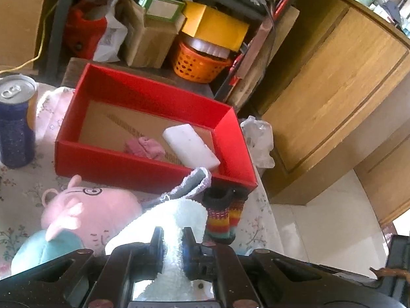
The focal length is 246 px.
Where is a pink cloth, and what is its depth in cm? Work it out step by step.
Position in the image: (146, 147)
Edge pixels: (126, 142), (165, 152)
Size in the image = √((165 − 126)² + (152 − 142)²) = 40 px
Physical size ≈ 5.7 cm
Depth = focal length × physical size / size in the image = 246 × 5.7 / 40 = 35.1 cm
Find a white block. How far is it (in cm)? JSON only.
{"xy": [192, 147], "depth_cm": 41.1}
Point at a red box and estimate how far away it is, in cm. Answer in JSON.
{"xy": [116, 162], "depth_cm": 28.8}
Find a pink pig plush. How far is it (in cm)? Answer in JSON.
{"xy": [90, 208], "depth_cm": 22.5}
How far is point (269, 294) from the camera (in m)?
0.069
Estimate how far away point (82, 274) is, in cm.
7.6
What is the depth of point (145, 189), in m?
0.339
